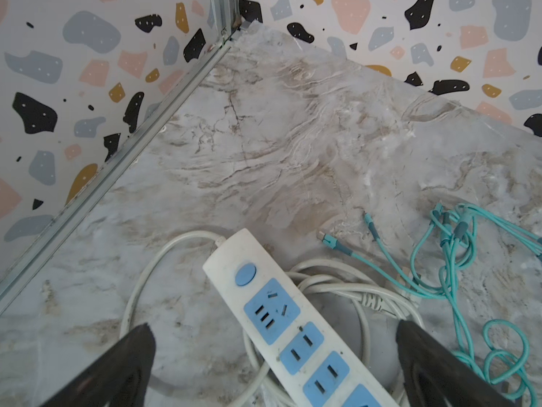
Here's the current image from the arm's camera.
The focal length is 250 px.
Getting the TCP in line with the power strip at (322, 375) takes 3.2 centimetres to the right and 9.1 centimetres down.
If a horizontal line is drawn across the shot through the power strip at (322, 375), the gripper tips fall above it.
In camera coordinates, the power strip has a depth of 16.9 centimetres.
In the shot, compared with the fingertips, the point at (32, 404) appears lower.
